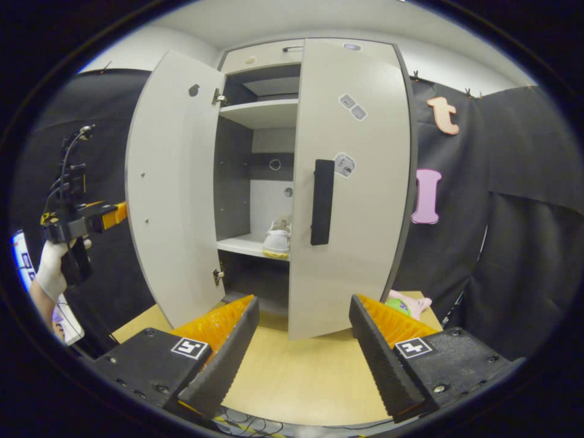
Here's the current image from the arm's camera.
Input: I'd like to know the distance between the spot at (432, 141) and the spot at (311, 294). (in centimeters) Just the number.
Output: 102.0
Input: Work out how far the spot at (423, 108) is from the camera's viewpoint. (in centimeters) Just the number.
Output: 70.8
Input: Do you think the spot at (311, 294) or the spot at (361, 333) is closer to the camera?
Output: spot at (361, 333)
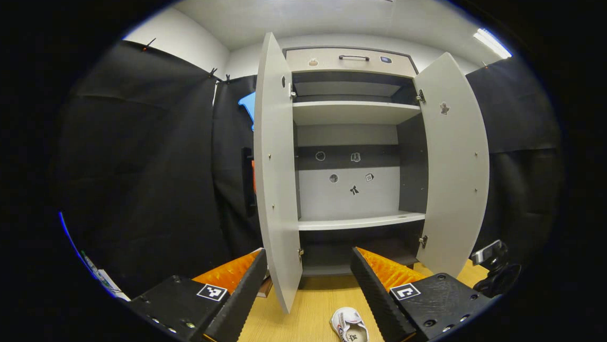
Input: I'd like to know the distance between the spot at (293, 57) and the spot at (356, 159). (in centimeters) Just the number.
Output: 59.0
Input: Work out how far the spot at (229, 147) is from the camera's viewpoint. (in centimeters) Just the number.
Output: 97.0
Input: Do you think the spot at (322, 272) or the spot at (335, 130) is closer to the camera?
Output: spot at (322, 272)
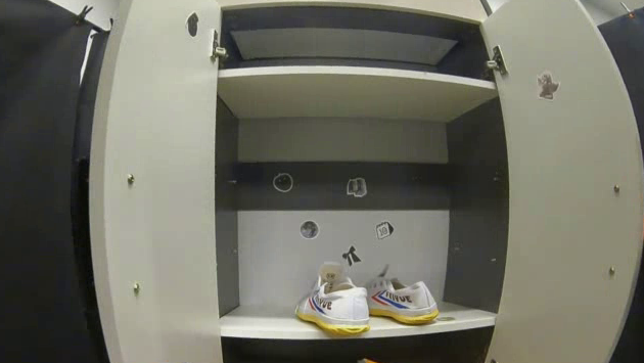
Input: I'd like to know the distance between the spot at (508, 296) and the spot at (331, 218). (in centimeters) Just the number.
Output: 40.4
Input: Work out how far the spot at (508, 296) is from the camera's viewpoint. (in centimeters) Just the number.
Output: 43.3
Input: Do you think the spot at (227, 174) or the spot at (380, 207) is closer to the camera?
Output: spot at (227, 174)
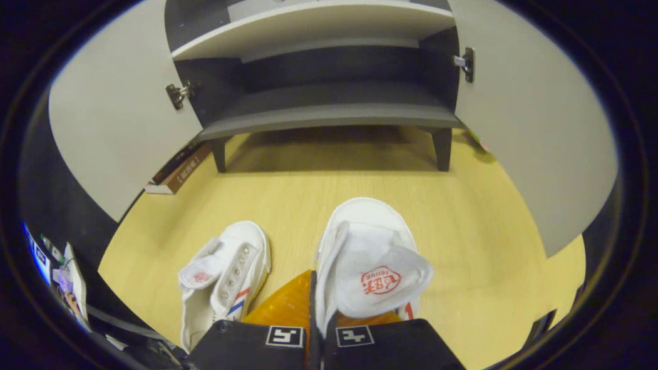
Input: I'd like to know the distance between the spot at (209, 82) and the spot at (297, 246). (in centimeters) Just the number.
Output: 41.7
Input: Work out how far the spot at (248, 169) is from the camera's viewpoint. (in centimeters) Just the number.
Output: 40.9
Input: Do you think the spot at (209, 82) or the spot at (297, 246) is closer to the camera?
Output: spot at (297, 246)
